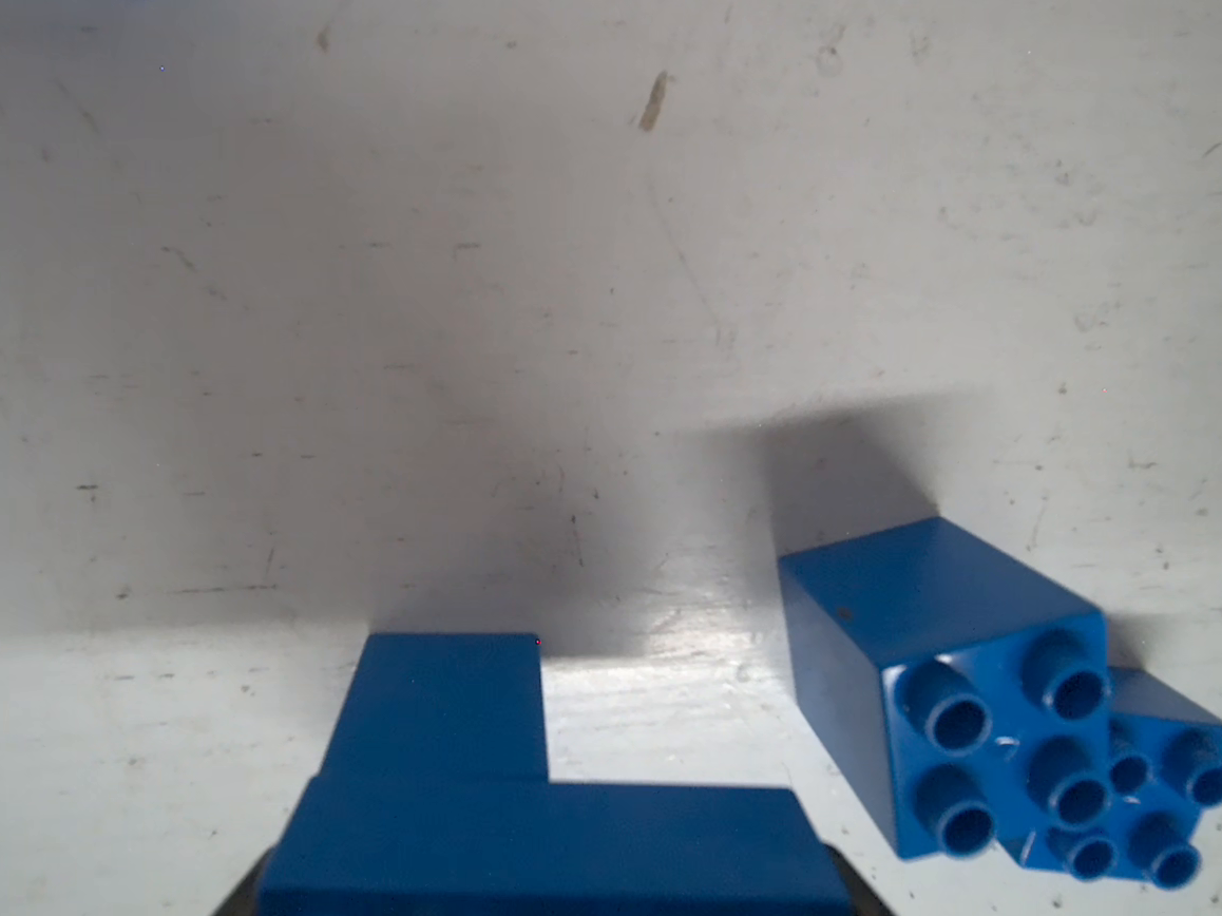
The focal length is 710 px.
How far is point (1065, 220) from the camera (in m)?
0.117
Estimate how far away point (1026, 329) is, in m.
0.121
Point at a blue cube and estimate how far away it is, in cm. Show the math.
Pixel: (437, 712)
Edge pixels: (343, 706), (542, 708)
Size in the image = sqrt((542 - 343)^2 + (708 - 706)^2) = 199 px
Actual size ≈ 3.0 cm
Depth = focal length * actual size / size in the image = 710 * 3.0 / 199 = 10.7 cm
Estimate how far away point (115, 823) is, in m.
0.137
